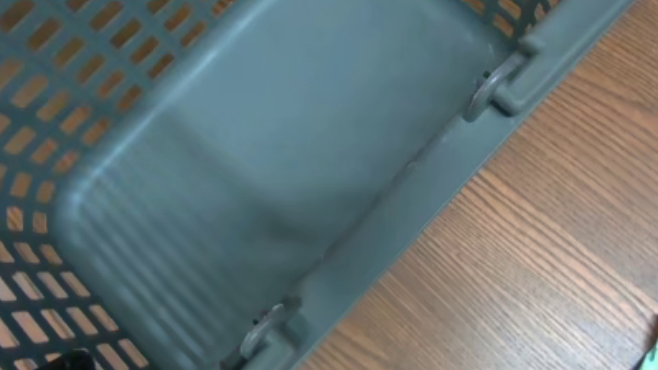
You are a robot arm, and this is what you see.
camera depth of point x=272, y=185: 0.432 meters
depth separation point x=452, y=142 to point x=281, y=197: 0.278 meters
sensor-to-point x=337, y=265 distance: 0.148 meters
direct distance point x=281, y=197–point x=137, y=243: 0.122 meters
point x=30, y=246 distance from lens: 0.406 meters
point x=223, y=321 distance from lens: 0.412 meters
point x=137, y=243 camera depth: 0.439 meters
